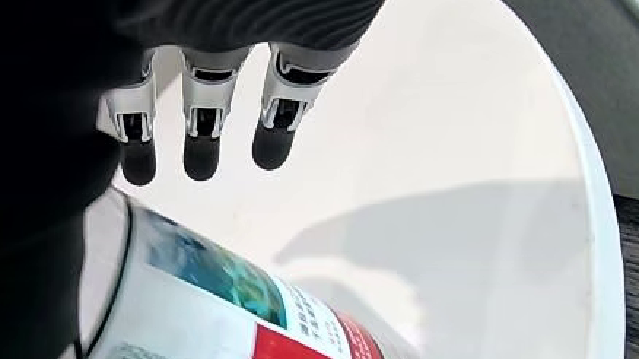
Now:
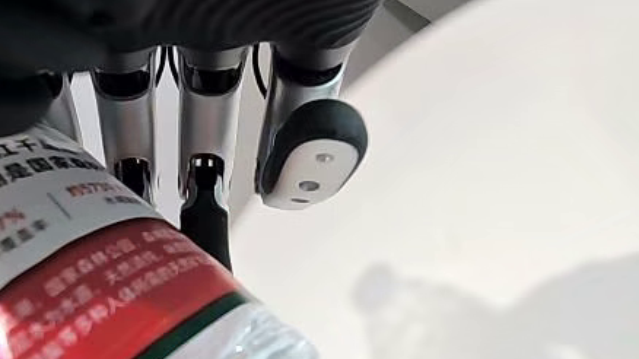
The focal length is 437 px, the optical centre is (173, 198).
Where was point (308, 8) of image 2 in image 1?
on the gripper
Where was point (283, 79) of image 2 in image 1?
on the gripper
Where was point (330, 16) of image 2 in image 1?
on the gripper
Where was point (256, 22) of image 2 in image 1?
on the gripper
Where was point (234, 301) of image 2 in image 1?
on the gripper
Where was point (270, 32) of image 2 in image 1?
on the gripper
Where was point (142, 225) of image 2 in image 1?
on the gripper
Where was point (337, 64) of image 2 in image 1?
on the gripper
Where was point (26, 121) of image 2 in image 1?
on the gripper
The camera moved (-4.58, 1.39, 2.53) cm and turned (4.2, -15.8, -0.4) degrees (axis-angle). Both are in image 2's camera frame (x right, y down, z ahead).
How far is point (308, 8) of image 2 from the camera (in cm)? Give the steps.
Same point in image 1: it moves with the camera, so can't triangulate
Depth: about 7.1 cm
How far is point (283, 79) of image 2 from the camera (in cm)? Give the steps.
Same point in image 1: it moves with the camera, so can't triangulate
Depth: about 10.3 cm
